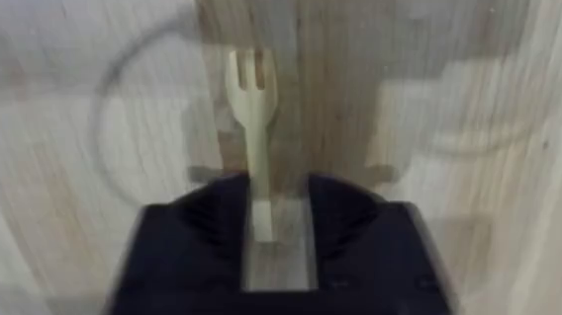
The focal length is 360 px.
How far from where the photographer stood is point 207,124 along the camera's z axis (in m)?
0.192

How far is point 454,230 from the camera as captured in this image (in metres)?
0.226

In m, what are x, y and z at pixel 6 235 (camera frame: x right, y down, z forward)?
(-0.172, 0.049, 0.224)

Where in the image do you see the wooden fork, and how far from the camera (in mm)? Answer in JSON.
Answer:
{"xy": [254, 116], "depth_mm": 182}

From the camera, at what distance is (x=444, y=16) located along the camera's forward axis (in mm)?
169

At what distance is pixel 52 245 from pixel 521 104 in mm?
285

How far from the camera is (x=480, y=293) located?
9.86 inches

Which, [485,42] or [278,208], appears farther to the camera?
[278,208]

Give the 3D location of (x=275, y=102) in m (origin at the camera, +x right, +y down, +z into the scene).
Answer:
(-0.003, -0.028, 0.183)

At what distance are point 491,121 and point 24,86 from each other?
242 mm

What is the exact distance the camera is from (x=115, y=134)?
0.194m

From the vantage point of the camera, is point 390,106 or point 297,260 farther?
point 297,260

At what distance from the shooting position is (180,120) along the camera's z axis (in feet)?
0.625

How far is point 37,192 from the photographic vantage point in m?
0.210

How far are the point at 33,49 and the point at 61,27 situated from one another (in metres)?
0.020

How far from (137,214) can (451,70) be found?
0.629ft

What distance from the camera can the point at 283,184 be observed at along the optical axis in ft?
0.685

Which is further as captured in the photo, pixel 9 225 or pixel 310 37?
pixel 9 225
